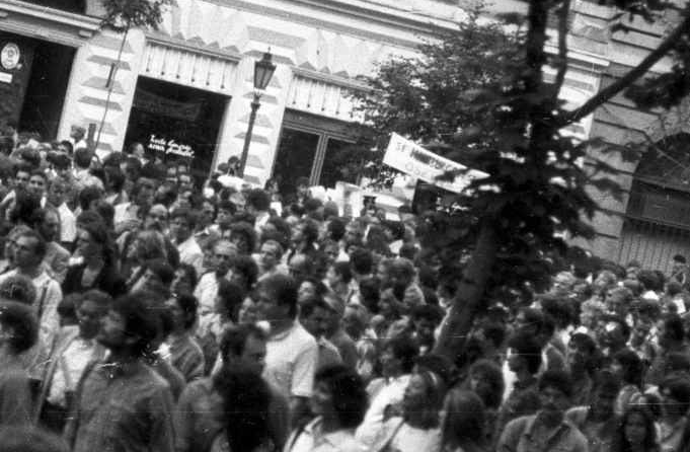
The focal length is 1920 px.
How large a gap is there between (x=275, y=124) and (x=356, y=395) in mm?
1839

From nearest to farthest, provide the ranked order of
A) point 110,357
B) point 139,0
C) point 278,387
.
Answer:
point 139,0 → point 110,357 → point 278,387

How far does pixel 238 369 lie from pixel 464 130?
4.06 feet

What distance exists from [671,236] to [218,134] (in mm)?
1740

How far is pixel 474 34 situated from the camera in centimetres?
676

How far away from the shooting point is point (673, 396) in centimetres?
950

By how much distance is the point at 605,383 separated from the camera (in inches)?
404

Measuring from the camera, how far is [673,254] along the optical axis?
7.27 metres

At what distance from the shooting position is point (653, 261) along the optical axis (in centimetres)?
759

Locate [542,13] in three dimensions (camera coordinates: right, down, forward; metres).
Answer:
(0.68, -0.73, 6.65)

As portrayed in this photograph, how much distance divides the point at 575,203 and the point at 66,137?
6.43 feet

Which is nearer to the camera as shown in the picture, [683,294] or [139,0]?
[139,0]

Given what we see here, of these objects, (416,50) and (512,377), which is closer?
(416,50)

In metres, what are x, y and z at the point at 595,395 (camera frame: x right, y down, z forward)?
(1.33, 0.91, 10.37)

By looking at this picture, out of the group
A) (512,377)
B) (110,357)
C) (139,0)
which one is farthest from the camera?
(512,377)

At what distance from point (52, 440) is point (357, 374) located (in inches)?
134

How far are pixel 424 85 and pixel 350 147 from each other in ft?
1.34

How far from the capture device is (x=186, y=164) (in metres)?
6.92

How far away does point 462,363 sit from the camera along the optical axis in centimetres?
845

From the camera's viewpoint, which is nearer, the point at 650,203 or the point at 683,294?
the point at 650,203

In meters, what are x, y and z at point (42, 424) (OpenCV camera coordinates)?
(-1.43, 0.93, 9.03)

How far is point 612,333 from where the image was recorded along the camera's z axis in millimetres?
10056

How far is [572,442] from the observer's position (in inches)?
382
